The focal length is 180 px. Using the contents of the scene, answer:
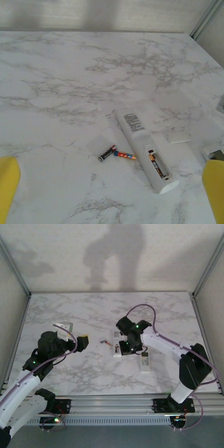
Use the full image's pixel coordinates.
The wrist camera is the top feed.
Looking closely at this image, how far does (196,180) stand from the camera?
36.6 cm

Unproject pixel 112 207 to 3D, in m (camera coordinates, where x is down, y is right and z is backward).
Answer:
(0.151, 0.001, -0.290)

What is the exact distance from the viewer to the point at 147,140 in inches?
14.32

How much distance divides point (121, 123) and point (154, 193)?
0.145 metres

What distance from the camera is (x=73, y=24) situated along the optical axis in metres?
0.557

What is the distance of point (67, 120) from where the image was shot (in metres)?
0.360

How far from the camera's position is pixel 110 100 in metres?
0.426

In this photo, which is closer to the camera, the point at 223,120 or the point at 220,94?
the point at 223,120

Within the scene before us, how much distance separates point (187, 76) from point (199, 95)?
7.7cm

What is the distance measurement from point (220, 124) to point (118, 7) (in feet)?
1.527

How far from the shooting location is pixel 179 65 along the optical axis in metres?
0.615

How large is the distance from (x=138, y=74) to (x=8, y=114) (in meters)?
0.343

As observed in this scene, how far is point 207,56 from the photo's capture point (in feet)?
2.379

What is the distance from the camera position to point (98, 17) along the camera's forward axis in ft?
1.891

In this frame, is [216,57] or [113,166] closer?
[113,166]

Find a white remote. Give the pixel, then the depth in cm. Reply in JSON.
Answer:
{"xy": [143, 147], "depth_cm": 35.2}

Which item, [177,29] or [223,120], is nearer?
[223,120]

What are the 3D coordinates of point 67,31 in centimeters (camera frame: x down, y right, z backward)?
(-25.2, -13.8, -56.6)
